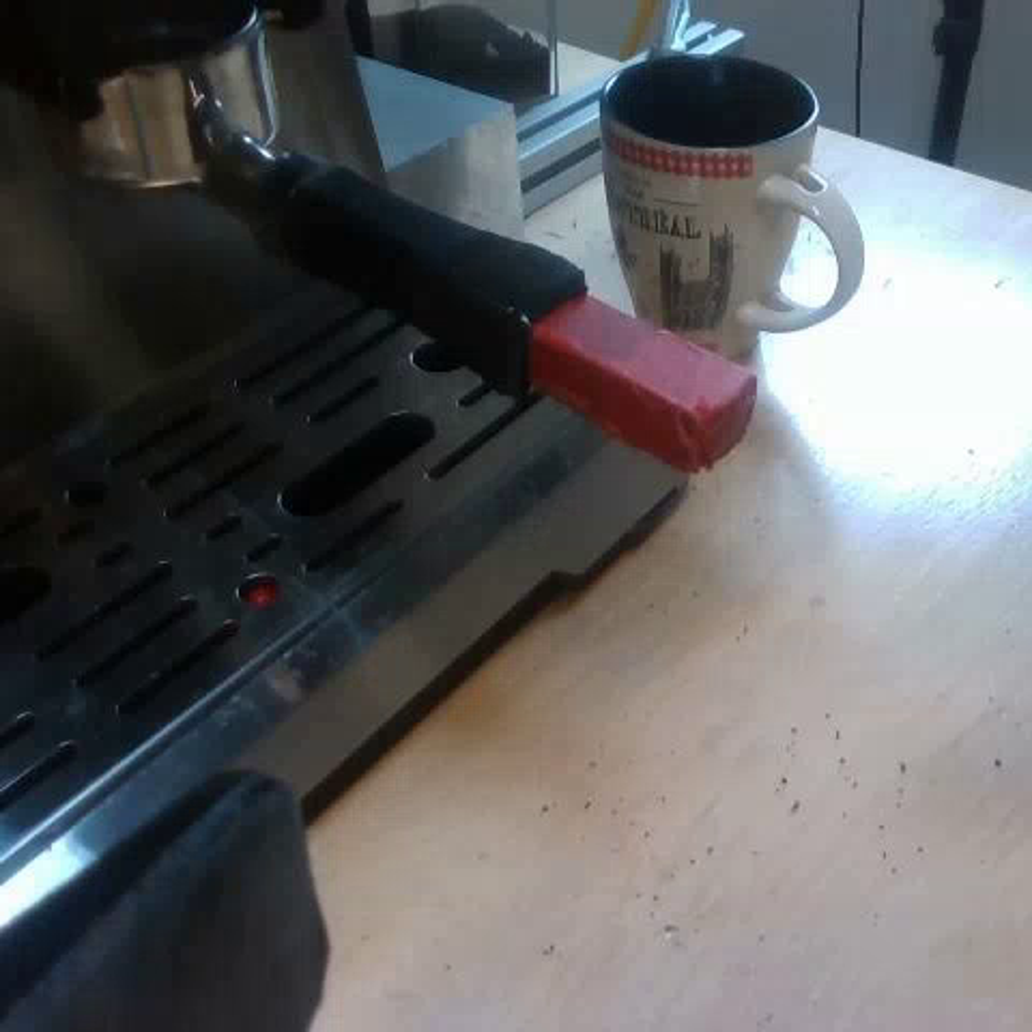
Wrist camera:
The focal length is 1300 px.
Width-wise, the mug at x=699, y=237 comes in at 3 inches.
